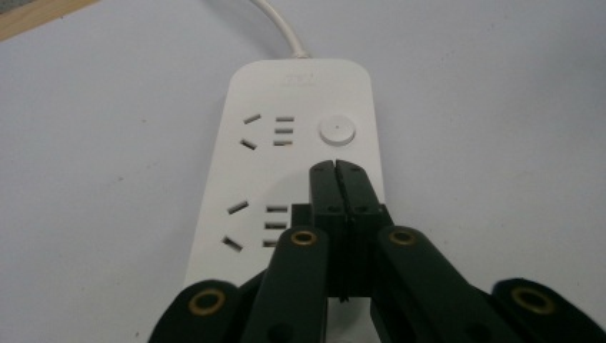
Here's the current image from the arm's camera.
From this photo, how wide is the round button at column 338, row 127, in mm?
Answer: 14 mm wide.
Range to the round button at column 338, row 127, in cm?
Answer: It's roughly 12.8 cm from the lens.
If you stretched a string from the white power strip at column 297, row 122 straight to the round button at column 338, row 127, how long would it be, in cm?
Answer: Estimated: 1.8 cm.
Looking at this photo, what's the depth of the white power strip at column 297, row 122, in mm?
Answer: I'd estimate 133 mm.
